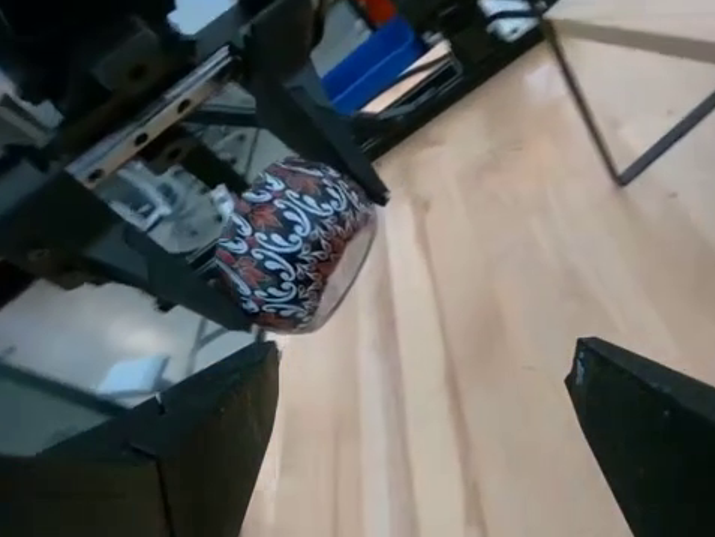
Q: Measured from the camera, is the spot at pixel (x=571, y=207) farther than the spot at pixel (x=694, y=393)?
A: yes
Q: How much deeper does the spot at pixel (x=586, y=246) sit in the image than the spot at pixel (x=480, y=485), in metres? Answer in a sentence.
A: The spot at pixel (x=586, y=246) sits 0.049 m further back.
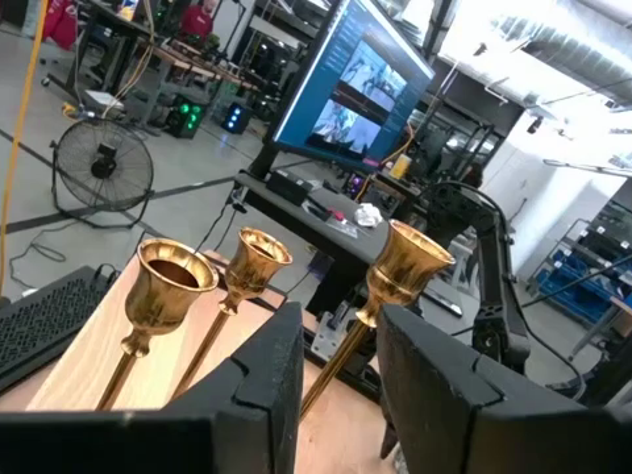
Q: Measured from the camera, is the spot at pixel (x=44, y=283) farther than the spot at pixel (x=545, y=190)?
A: no
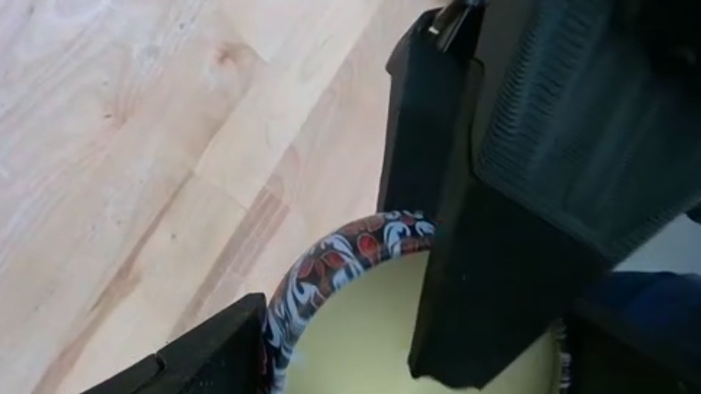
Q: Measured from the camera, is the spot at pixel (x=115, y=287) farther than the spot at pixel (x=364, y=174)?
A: no
